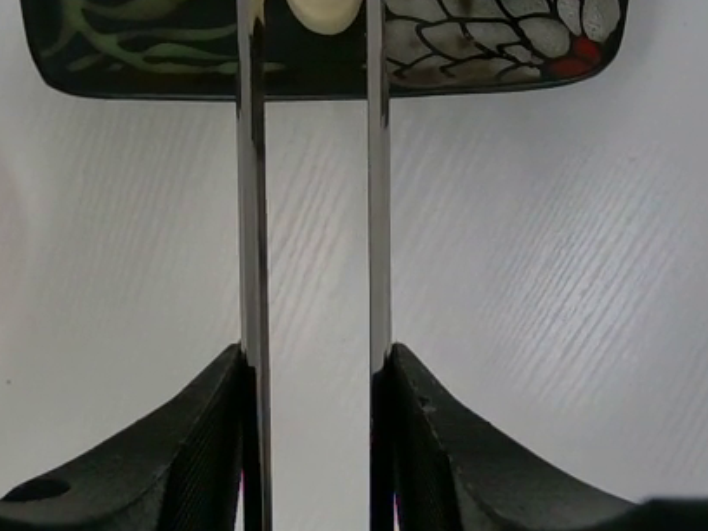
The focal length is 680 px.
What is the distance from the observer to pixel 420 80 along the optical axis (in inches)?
8.35

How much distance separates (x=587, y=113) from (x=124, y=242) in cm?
17.7

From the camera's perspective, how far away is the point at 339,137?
0.803ft

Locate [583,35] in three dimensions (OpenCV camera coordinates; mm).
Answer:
(69, -69, 206)

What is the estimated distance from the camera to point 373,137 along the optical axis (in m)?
0.244

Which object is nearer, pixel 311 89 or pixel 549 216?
pixel 311 89

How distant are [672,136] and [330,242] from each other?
125 mm

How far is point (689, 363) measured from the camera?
0.836 ft

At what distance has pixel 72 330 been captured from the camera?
27.4cm

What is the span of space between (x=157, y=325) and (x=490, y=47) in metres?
0.163

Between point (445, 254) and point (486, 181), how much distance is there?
0.030 m

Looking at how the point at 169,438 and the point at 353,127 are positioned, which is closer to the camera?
the point at 169,438

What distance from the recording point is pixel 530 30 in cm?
21.2

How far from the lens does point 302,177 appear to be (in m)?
0.250

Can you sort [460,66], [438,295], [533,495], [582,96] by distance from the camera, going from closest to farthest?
[533,495] → [460,66] → [582,96] → [438,295]

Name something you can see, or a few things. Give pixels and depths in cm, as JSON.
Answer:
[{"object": "floral plate", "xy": [505, 32], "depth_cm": 21.4}]

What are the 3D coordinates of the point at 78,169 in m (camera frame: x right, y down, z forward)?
(-0.106, -0.037, 0.257)

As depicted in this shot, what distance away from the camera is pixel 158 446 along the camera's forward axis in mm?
87
